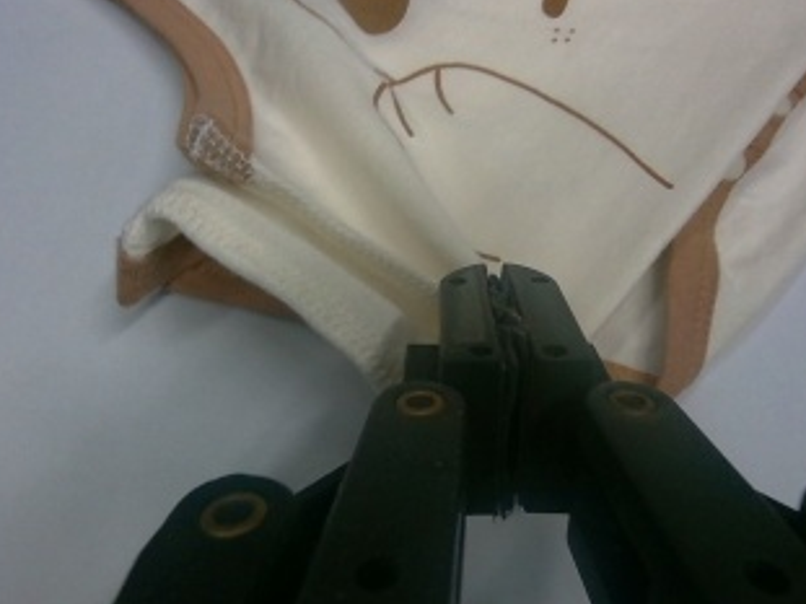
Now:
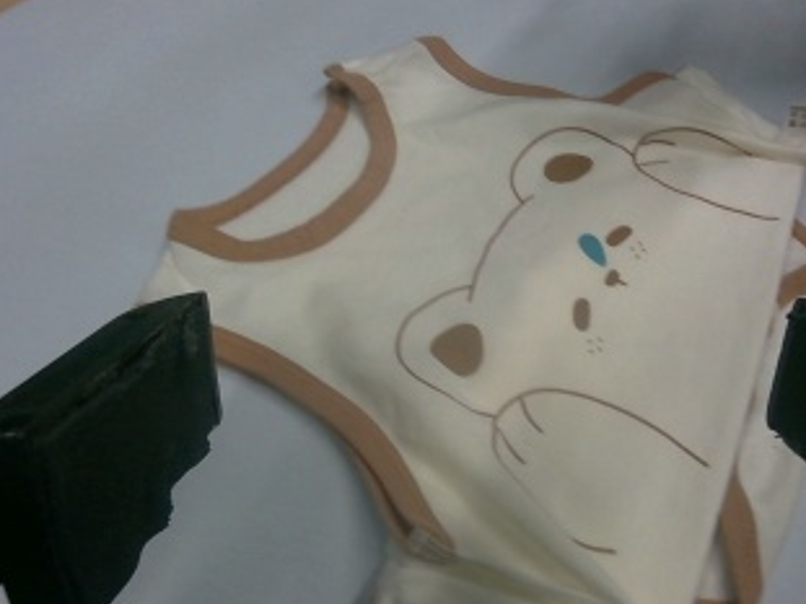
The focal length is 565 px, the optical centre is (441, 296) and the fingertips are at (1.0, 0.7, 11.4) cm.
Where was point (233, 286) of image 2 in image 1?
out of view
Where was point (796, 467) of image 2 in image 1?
[800, 239]
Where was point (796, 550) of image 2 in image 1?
[763, 343]
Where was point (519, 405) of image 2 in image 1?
[432, 76]
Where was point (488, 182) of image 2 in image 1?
out of view
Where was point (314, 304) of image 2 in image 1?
out of view
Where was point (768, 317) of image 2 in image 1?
out of view
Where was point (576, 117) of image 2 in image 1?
out of view
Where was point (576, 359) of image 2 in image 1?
[531, 44]
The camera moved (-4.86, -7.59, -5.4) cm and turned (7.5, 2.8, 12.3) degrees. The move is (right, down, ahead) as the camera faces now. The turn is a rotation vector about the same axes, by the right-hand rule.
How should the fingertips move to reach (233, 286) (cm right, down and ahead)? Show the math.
In image 1: out of view, so can't triangulate
Depth ≈ 23.1 cm
Right of the camera = (x − centre x) × depth ÷ focal length = (233 − 441) × 23.1 ÷ 565 = -8.5 cm
Down from the camera = (y − centre y) × depth ÷ focal length = (286 − 296) × 23.1 ÷ 565 = -0.4 cm
From the fingertips = (right, down, depth) − fingertips = (-8.5, -0.4, 23.1) − (1.0, 0.7, 11.4) = (-9.5, -1.1, 11.7) cm
Between the fingers? no
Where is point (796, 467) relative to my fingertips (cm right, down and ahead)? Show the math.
In image 1: (800, 239)
Lens distortion: small
Without the rotation = (800, 239) rotated by (-7.5, -2.8, -12.3) degrees = (747, 244)
Parallax in y = 244 − 467 = -223 px
Pixels from centre = 244 − 296 = -52 px
Depth = (focal length × move down − pixels from centre × move ahead) ÷ parallax = (565 × (-7.59) − (-52) × (-5.4)) ÷ (-223) = (-4288.35 − 280.8) ÷ (-223) = -4569.15 ÷ (-223) = 20.5 cm
Right of the camera ≈ 13.1 cm
Down from the camera ≈ 6.3 cm
From the fingertips = (right, down, depth) − fingertips = (13.1, 6.3, 20.5) − (1.0, 0.7, 11.4) = (12.1, 5.6, 9.1) cm
Between the fingers? no
